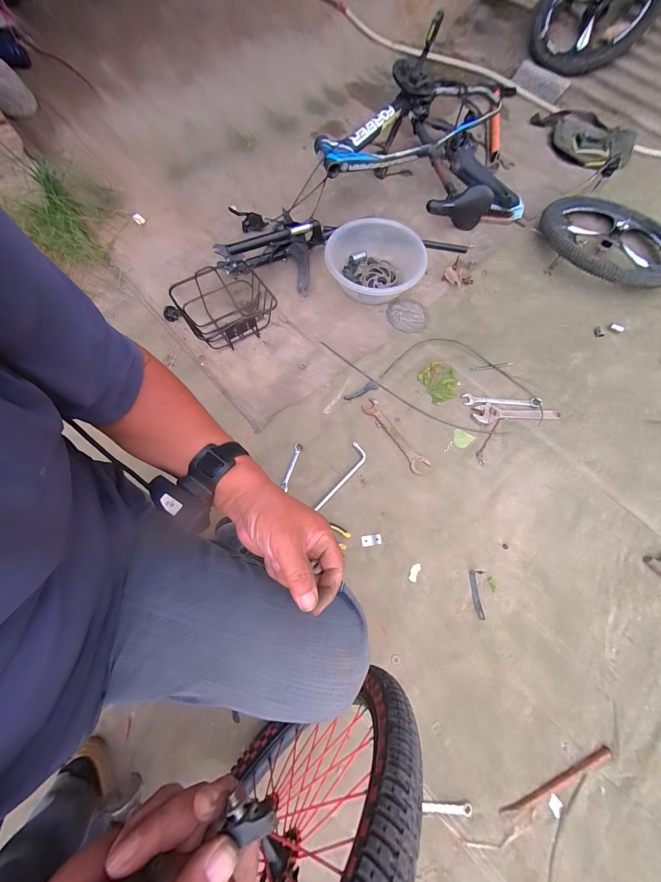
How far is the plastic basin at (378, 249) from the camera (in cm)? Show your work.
Edge pixels: (324, 261), (428, 261)
True size across the line of sight ≈ 36.9 cm
Apparent size = 428 − 324 = 104 px
Focal length ≈ 280 px
Depth = focal length × true size / apparent size = 280 × 36.9 / 104 = 99.3 cm
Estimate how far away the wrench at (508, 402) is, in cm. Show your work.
Edge pixels: (462, 399), (541, 404)
True size across the line of sight ≈ 25.7 cm
Apparent size = √((541 − 462)² + (404 − 399)²) = 79 px
Depth = focal length × true size / apparent size = 280 × 25.7 / 79 = 91.1 cm
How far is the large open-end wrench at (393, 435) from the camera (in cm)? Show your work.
Edge pixels: (363, 405), (421, 473)
True size across the line of sight ≈ 27.1 cm
Apparent size = √((421 − 363)² + (473 − 405)²) = 89 px
Depth = focal length × true size / apparent size = 280 × 27.1 / 89 = 85.3 cm
